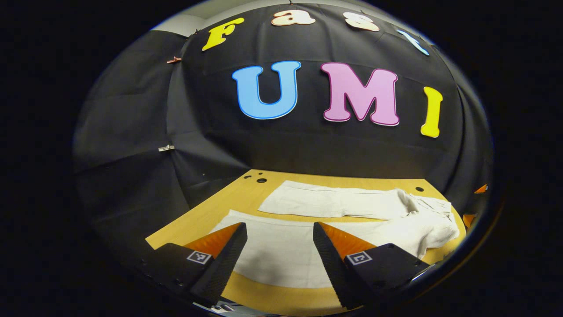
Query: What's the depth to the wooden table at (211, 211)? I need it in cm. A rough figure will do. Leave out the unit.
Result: 42
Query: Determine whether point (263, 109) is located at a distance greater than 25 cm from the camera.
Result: Yes
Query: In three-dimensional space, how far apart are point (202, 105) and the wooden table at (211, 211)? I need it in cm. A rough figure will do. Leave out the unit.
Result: 63
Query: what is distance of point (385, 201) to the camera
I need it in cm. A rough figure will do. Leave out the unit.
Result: 40
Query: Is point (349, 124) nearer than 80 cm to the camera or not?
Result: Yes
